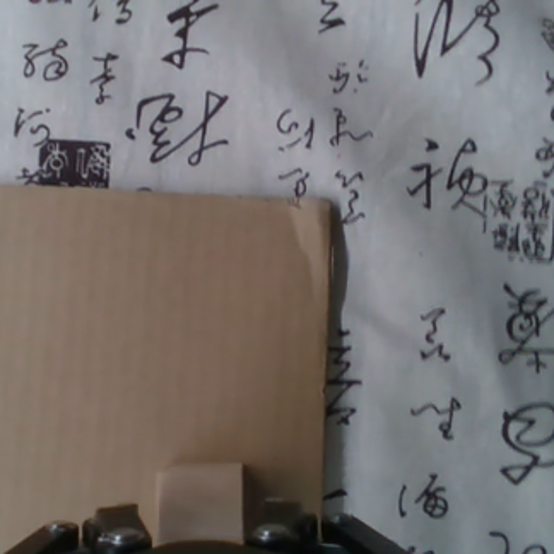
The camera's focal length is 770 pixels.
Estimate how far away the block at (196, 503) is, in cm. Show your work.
Real size ≈ 3.0 cm
Edge pixels: (157, 504), (242, 502)
Size in pixels = √((242 - 157)² + (504 - 502)²) = 85 px
Distance from the camera = focal length × real size / size in pixels = 770 × 3.0 / 85 = 27.2 cm
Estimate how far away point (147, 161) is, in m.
0.32
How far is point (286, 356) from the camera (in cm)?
30.1
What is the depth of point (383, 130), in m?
0.31
